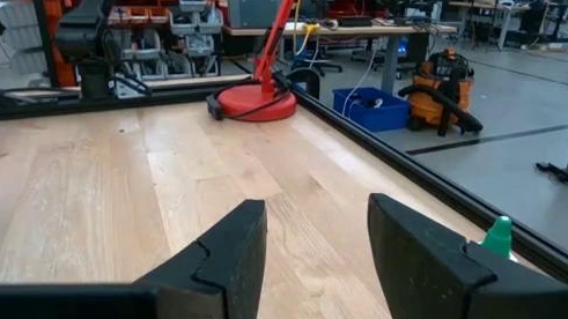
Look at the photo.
Determine the distance from the spot at 544,46 to the spot at 272,228. In centimeters, please. Roughly is fine. Digits only.
=> 610
need distance the spot at 388,14 to the spot at 191,112
In centimeters, please. Roughly is fine. Digits only.
=> 303
Assess if the spot at 65,224 is at a larger distance from the camera than the spot at 399,305. Answer yes or no.
=> Yes.
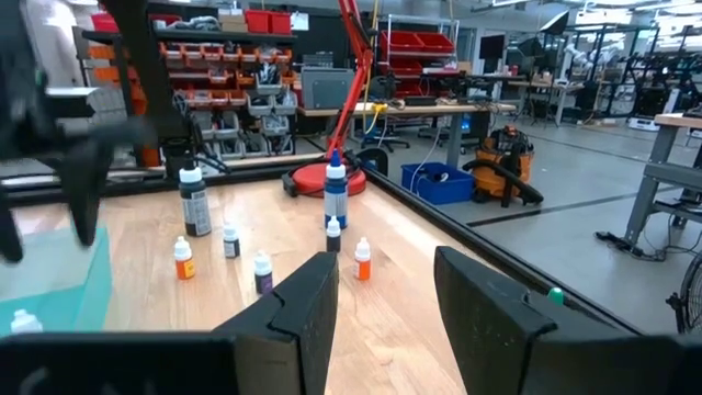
Determine the distance from the spot at 574,145 to the spot at 463,176. In centimeters, please. Roughly is fine. Digits only.
=> 293
need distance the spot at 15,126 to the spot at 511,17
In centimeters, please. Roughly is fine. Digits only.
=> 564
Assess if the spot at 575,65 is at a larger distance from the camera than the spot at 15,126. Answer yes or no.
=> Yes.
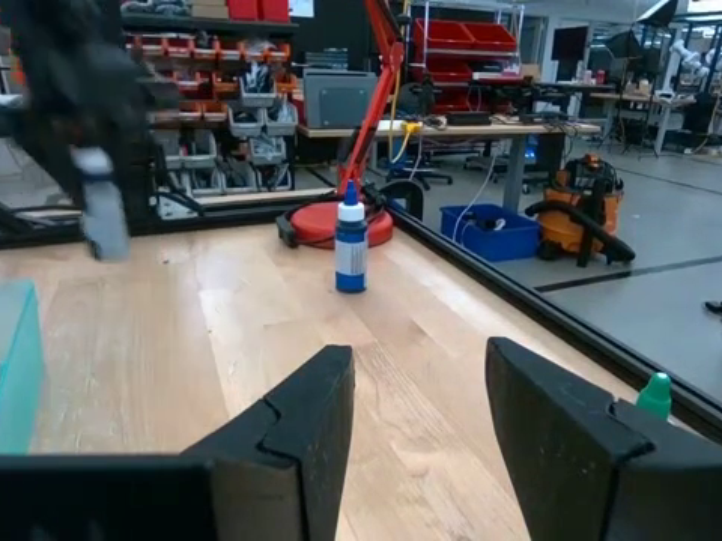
Determine the distance from the spot at 220,45 to the spot at 47,352. In centimeters, please. Roughly is fine. Digits only.
=> 204
need distance the spot at 452,87 to the spot at 701,314
In centimeters, please. Roughly is fine. Digits only.
=> 199
Assess if the spot at 47,352 is at a larger distance from the camera than the spot at 206,51. Answer yes or no.
=> No.
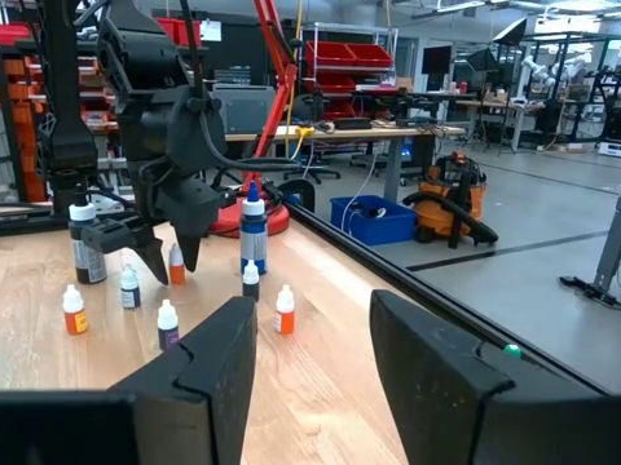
Determine the distance from the spot at 308,314 to the spot at 559,243. In centimeters, please. Roughly is fine. Digits only.
=> 332
need distance the spot at 255,134 to the spot at 194,237
In centimeters, please. Roughly is fine. Digits only.
=> 199
Assess if the spot at 559,243 is at a larger distance from the camera than the spot at 194,237. Answer yes or no.
=> Yes.
